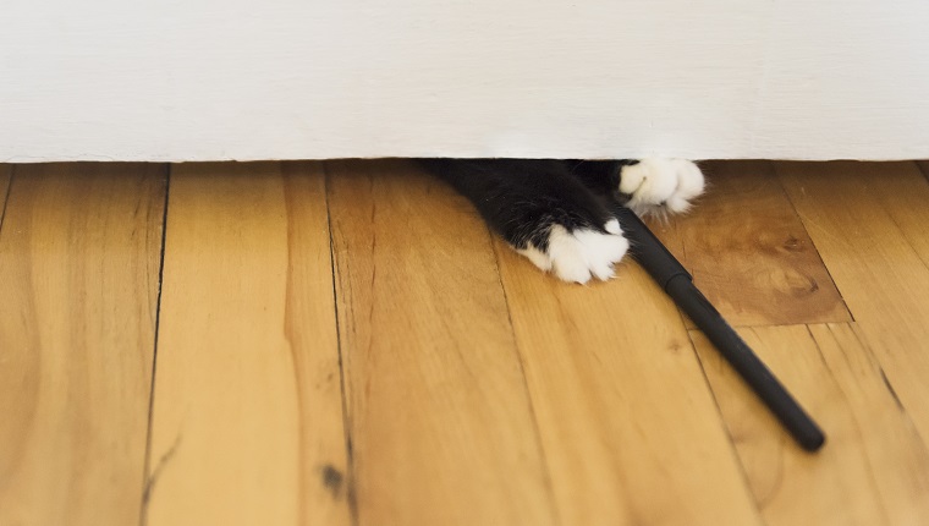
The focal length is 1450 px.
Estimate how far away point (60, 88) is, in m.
0.404
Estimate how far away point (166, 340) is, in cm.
39.4
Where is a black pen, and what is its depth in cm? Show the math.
Pixel: (716, 328)
Edges: (614, 211), (817, 448)
Span in pixels = √((817 − 614)² + (448 − 211)²) = 312 px
Real span ≈ 8.5 cm
Distance = focal length × real span ÷ span in pixels = 1450 × 8.5 ÷ 312 = 39.5 cm
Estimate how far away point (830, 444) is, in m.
0.373
